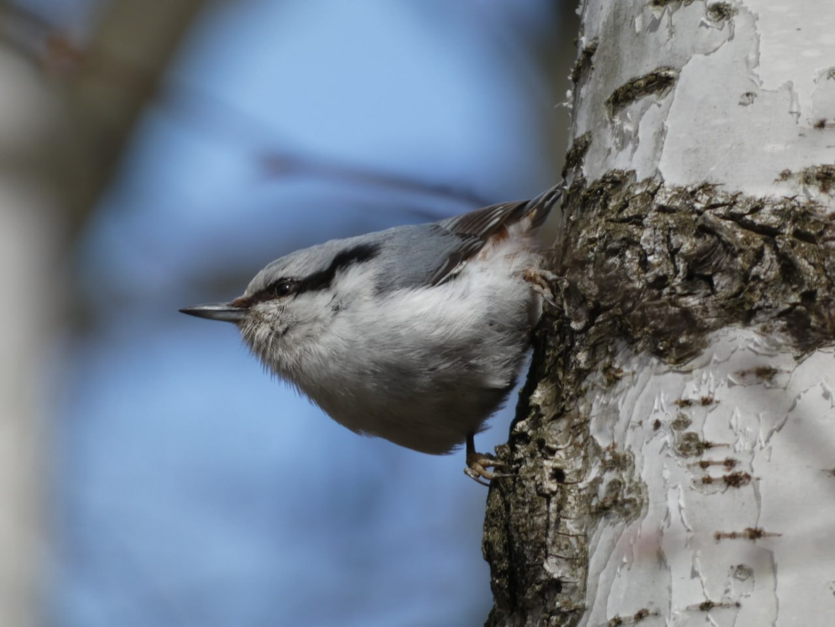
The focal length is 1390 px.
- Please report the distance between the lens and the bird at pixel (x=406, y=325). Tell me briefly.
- 40.0 cm from the camera.
